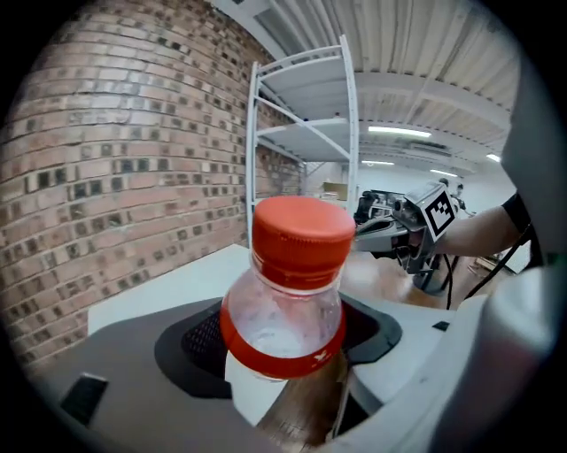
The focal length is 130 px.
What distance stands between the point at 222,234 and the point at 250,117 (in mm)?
725

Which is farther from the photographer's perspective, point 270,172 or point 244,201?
point 270,172

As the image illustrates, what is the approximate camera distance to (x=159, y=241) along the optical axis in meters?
0.440

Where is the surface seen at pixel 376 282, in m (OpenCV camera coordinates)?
(1.224, 0.771, 1.486)

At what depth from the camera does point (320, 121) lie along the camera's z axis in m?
0.547

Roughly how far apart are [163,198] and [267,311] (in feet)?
2.052

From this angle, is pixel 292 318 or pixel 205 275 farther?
pixel 205 275

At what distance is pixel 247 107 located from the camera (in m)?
0.693

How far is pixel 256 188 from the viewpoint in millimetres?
929

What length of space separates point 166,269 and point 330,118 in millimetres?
1757

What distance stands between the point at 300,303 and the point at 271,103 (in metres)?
0.900

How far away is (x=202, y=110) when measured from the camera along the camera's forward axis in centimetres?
46.9

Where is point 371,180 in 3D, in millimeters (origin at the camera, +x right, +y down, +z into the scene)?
(3713, -1865, 4977)

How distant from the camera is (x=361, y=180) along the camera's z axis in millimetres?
5206

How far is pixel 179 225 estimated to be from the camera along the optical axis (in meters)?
0.511

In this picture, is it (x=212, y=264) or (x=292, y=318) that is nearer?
(x=292, y=318)

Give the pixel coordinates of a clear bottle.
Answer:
[292, 291]

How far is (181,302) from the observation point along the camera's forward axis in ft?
1.171
